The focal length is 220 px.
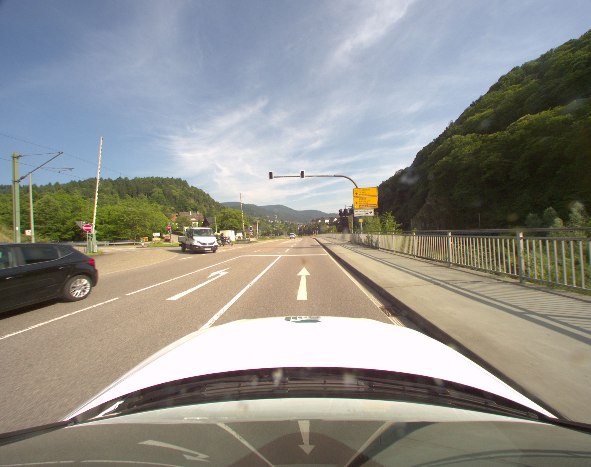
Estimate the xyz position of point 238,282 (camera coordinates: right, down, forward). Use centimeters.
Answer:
(-196, 159, 706)

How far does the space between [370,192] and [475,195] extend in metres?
76.9

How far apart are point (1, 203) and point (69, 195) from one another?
51.5m

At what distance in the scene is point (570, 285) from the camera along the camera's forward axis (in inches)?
189

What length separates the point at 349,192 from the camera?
2014 cm

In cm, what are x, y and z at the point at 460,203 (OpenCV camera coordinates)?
(5678, -1001, 7812)

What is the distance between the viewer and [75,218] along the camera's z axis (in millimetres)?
58220

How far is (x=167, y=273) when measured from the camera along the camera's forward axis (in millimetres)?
9114

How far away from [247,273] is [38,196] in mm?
101814

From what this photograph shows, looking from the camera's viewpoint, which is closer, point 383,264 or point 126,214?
point 383,264

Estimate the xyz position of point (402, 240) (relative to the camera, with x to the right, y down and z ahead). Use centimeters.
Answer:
(513, 40, 1100)

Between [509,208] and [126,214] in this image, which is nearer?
[126,214]

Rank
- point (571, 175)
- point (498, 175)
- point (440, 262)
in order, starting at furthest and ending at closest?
point (498, 175) → point (571, 175) → point (440, 262)

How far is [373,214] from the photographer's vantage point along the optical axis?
20.1 meters

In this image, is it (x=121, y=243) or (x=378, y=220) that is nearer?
(x=378, y=220)

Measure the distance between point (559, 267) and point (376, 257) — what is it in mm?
6375

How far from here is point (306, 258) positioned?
526 inches

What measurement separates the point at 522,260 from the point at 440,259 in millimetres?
3082

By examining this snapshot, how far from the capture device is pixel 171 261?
13647mm

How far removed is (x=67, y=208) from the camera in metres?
62.7

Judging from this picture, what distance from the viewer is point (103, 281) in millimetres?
5972

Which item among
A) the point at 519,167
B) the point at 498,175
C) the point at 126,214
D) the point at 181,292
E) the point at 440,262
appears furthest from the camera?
the point at 498,175

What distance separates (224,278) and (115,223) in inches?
2703
